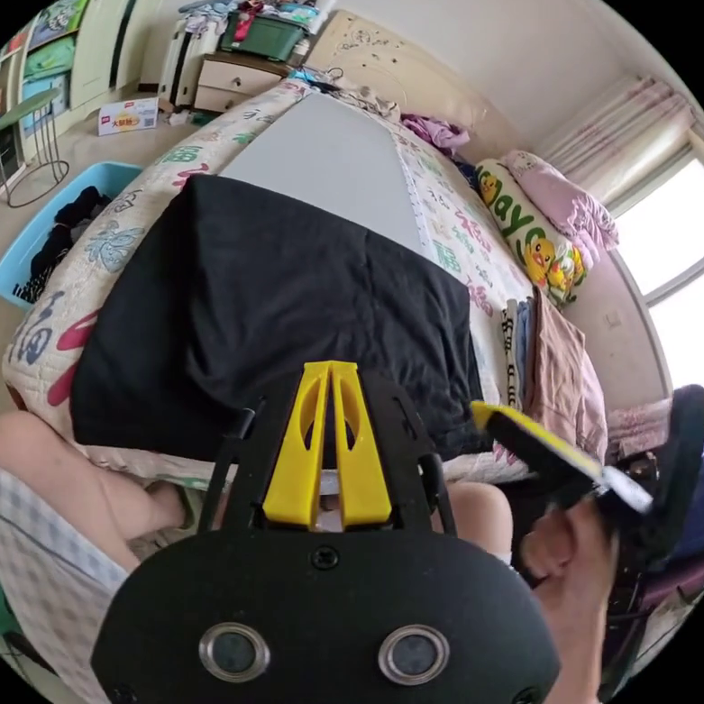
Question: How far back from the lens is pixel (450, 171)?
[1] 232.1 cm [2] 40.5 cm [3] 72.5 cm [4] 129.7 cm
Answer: [4]

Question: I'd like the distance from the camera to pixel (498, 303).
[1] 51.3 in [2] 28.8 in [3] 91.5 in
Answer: [2]

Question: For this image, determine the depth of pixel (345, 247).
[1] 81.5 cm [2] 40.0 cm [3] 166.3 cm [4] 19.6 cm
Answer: [2]

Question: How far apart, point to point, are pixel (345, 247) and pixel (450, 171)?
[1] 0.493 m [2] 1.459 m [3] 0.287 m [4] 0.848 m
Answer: [2]

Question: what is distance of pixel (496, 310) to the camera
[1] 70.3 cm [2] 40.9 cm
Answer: [1]

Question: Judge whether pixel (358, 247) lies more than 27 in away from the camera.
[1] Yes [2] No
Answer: [2]

